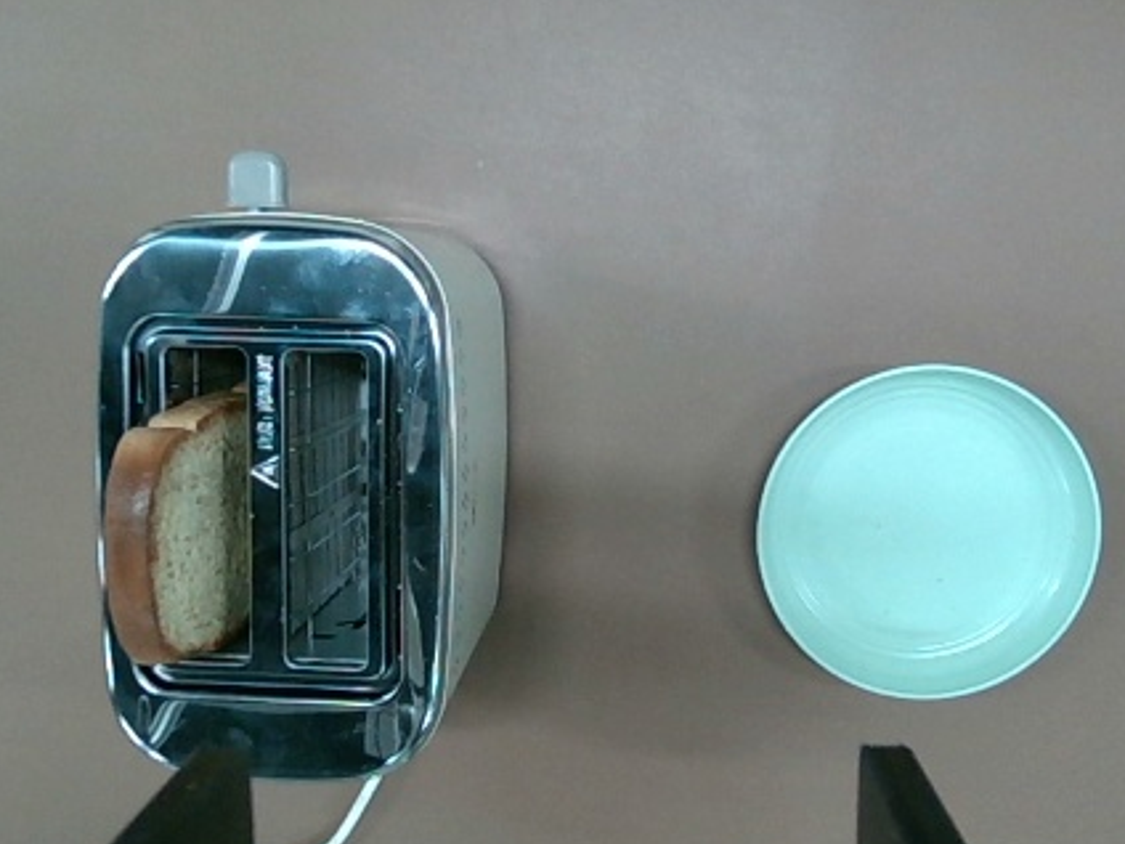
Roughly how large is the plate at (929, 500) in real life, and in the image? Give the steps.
Real span ≈ 19.9 cm
Edges: (757, 530), (1099, 530)
Span in the image = 1099 − 757 = 342 px
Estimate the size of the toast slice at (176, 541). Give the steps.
Real span ≈ 10.3 cm
Edges: (176, 407), (176, 659)
Span in the image = 659 − 407 = 252 px
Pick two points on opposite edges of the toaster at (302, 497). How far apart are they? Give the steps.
Real span ≈ 24.6 cm
Edges: (302, 213), (302, 776)
Span in the image = 776 − 213 = 563 px
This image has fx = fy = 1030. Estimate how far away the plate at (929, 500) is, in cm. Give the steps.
Depth = focal length × real span ÷ span in the image = 1030 × 19.9 ÷ 342 = 59.9 cm
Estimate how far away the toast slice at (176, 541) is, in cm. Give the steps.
Depth = focal length × real span ÷ span in the image = 1030 × 10.3 ÷ 252 = 42.1 cm
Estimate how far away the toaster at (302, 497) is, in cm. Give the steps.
Depth = focal length × real span ÷ span in the image = 1030 × 24.6 ÷ 563 = 45.0 cm
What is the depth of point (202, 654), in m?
0.45
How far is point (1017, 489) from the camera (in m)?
0.60
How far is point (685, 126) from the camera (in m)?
0.59
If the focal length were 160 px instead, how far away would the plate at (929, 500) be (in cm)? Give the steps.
Depth = focal length × real span ÷ span in the image = 160 × 19.9 ÷ 342 = 9.3 cm
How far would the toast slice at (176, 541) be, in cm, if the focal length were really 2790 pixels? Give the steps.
Depth = focal length × real span ÷ span in the image = 2790 × 10.3 ÷ 252 = 114.0 cm
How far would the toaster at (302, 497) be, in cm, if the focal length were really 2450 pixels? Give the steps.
Depth = focal length × real span ÷ span in the image = 2450 × 24.6 ÷ 563 = 107.1 cm
